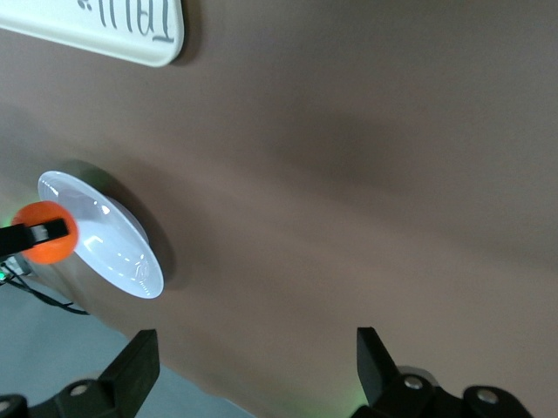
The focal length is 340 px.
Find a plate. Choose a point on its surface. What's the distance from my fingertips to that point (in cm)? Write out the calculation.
Where the fingertips would meet: at (258, 333), depth: about 16.4 cm
Plate: at (113, 246), depth: about 50.8 cm
Ahead = object depth - fingertip depth = 50.8 - 16.4 = 34.4 cm
Right of the fingertips: about -24.2 cm
Down from the fingertips: about -0.6 cm
Distance = sqrt(ahead^2 + right^2 + down^2) = sqrt(34.4^2 + (-24.2)^2 + (-0.6)^2) = 42.1 cm
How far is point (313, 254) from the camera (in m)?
0.32
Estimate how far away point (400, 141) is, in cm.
21.5
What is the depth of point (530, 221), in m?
0.20
